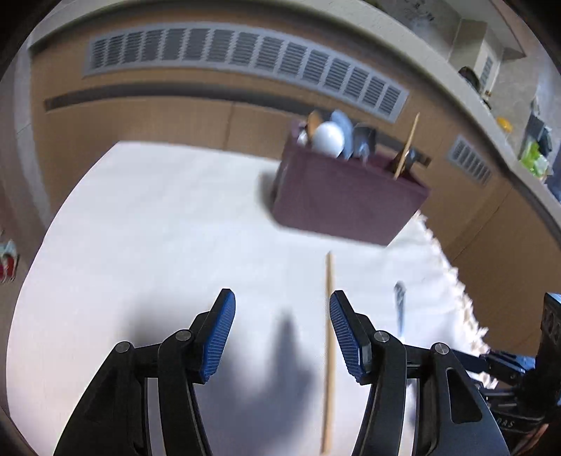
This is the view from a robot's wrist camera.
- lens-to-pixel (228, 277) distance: 18.7 centimeters
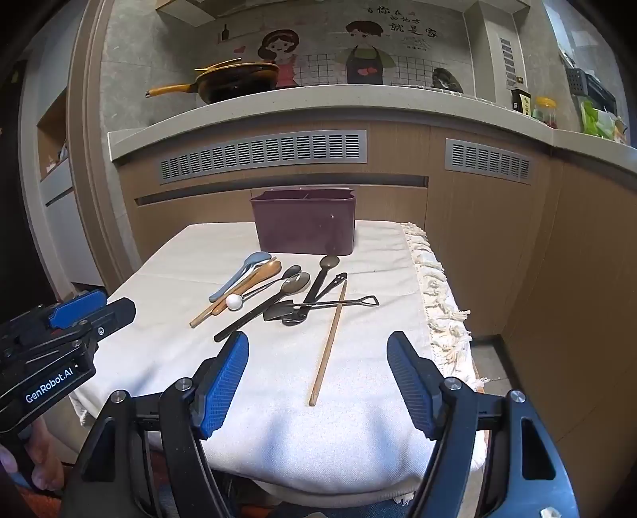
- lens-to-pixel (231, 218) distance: 63.2 centimeters
